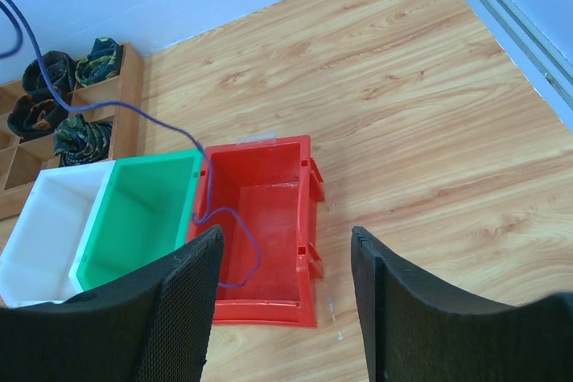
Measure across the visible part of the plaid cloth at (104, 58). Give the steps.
True size ≈ 8.7 cm
Edge pixels: (84, 85), (116, 43)
Apparent size = √((116 − 84)² + (85 − 43)²) = 53 px
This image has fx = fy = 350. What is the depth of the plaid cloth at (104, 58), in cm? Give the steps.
Depth = focal length × true size / apparent size = 350 × 8.7 / 53 = 57.5 cm
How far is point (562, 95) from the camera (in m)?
0.418
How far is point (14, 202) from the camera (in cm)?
49.9
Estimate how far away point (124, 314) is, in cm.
6.4
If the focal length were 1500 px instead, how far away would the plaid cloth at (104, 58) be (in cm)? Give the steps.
Depth = focal length × true size / apparent size = 1500 × 8.7 / 53 = 246.2 cm
